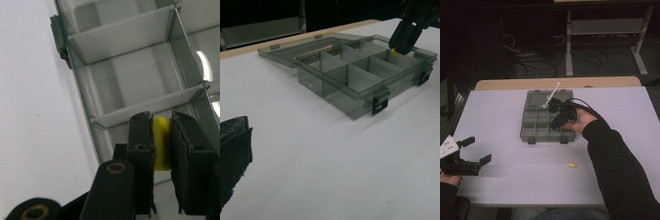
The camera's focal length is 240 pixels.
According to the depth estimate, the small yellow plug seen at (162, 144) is 3.4 inches from the camera.
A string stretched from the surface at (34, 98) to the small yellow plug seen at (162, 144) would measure 4.7 inches.
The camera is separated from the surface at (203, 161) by 2.6 inches.
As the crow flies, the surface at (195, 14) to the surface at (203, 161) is 4.3 inches.
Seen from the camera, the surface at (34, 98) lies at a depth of 7.0 inches.
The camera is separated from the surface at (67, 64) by 7.0 inches.
